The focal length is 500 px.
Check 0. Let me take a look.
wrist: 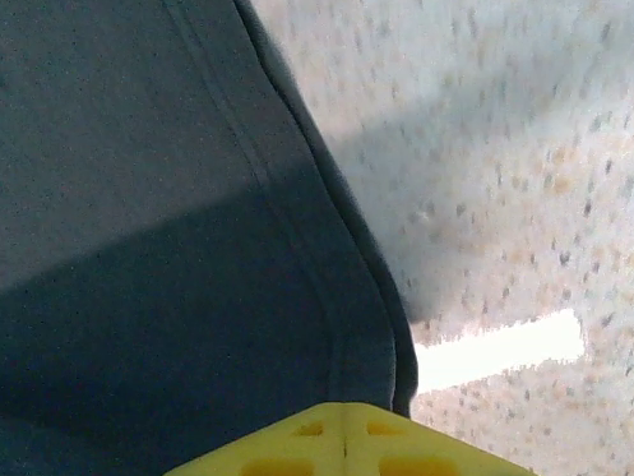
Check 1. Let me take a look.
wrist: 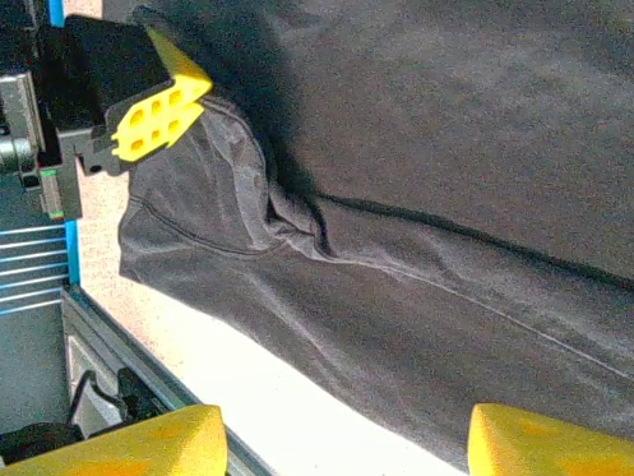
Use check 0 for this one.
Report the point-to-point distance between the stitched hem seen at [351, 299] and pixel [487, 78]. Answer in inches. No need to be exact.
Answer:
3
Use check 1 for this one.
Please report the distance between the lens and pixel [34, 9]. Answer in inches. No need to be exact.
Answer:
8
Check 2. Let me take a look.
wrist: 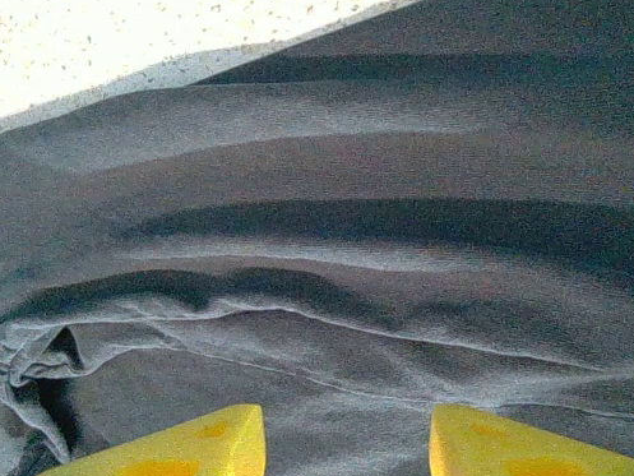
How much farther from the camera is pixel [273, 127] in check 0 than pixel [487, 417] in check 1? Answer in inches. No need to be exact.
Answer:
3
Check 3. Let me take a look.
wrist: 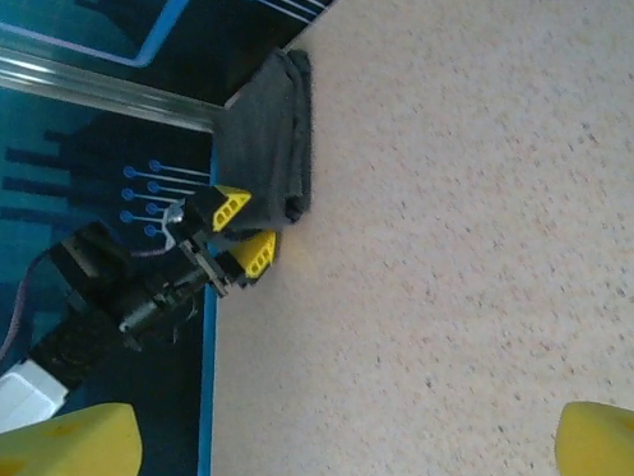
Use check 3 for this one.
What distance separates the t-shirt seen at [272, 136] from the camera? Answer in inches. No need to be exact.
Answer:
24
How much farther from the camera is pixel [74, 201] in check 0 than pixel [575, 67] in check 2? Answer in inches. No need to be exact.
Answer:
2
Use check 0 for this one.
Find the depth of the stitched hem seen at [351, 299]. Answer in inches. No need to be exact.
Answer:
7
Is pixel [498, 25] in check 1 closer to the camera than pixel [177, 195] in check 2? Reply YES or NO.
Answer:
YES.
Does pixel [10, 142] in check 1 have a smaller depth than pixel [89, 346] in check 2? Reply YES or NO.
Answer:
YES.
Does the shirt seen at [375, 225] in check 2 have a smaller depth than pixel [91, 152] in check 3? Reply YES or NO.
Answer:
YES.
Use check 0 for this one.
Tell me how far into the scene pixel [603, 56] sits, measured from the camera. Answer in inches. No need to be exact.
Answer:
5
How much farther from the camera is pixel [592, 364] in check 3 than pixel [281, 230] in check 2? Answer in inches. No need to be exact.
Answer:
3
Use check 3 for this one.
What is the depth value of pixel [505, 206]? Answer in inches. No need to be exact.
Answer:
14
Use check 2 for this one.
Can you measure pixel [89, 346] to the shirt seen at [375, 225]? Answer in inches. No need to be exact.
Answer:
7
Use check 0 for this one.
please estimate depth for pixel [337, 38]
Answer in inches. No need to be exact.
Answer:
6
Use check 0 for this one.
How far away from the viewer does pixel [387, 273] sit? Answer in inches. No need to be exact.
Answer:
7
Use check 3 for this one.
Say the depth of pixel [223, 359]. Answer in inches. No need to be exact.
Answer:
29
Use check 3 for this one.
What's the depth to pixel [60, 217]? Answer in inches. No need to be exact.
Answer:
30
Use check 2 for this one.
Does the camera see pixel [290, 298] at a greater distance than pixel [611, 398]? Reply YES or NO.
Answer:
YES.
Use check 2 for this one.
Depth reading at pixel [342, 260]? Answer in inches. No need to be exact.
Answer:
8
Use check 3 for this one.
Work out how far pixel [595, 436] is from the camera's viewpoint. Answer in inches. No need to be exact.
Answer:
3
